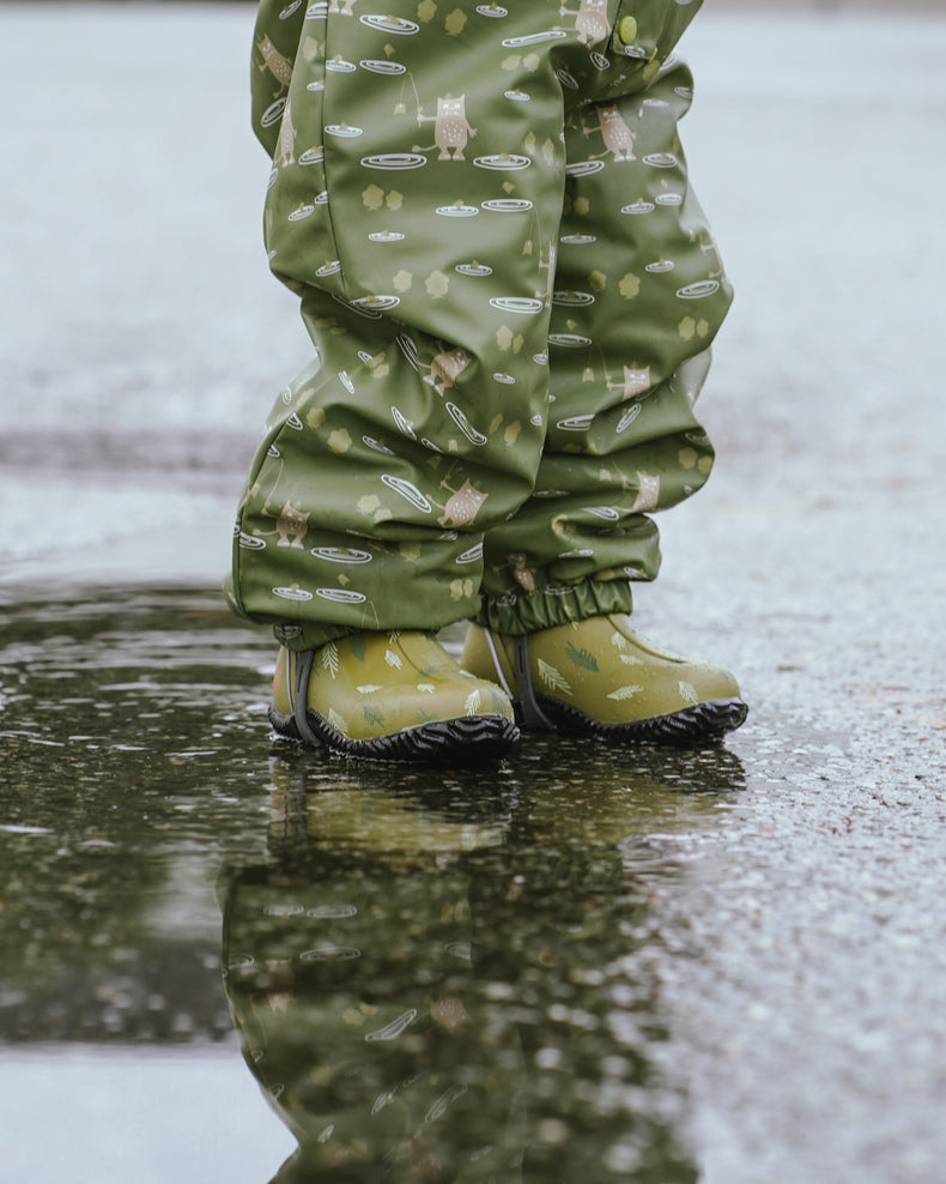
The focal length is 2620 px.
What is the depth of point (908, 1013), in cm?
111.2
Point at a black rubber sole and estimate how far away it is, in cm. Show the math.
Location: (413, 740)
Edges: (274, 730), (514, 742)
Apparent span = sqrt((514 - 274)**2 + (742 - 730)**2) = 240 px
True span ~ 13.1 cm
Distance = focal length * true span / apparent span = 2620 * 13.1 / 240 = 143.0 cm
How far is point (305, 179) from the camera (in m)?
1.43
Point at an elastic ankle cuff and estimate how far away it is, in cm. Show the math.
Location: (555, 605)
Edges: (477, 618), (630, 593)
Apparent span = sqrt((630 - 477)**2 + (618 - 593)**2) = 155 px
True span ~ 9.3 cm
Distance = focal length * true span / apparent span = 2620 * 9.3 / 155 = 157.2 cm
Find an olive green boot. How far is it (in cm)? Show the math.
Location: (607, 683)
Edges: (464, 652), (746, 712)
Apparent span = sqrt((746 - 464)**2 + (712 - 652)**2) = 288 px
True span ~ 17.1 cm
Distance = focal length * true span / apparent span = 2620 * 17.1 / 288 = 155.6 cm
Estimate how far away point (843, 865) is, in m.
1.26
